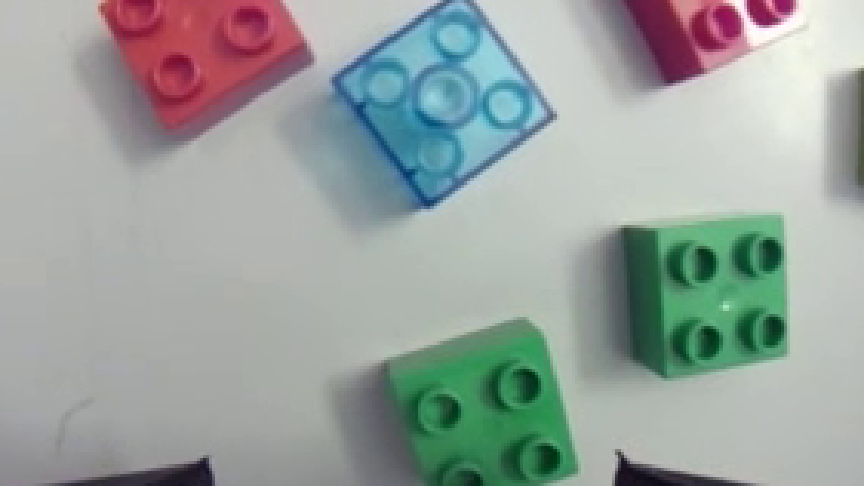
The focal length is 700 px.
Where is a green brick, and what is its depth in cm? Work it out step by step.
Pixel: (487, 416)
Edge pixels: (410, 440), (557, 393)
Apparent span = √((557 − 410)² + (440 − 393)²) = 154 px
Real span ≈ 3.0 cm
Distance = focal length × real span / apparent span = 700 × 3.0 / 154 = 13.6 cm
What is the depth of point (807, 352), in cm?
15.8
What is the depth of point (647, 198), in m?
0.150
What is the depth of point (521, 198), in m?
0.149
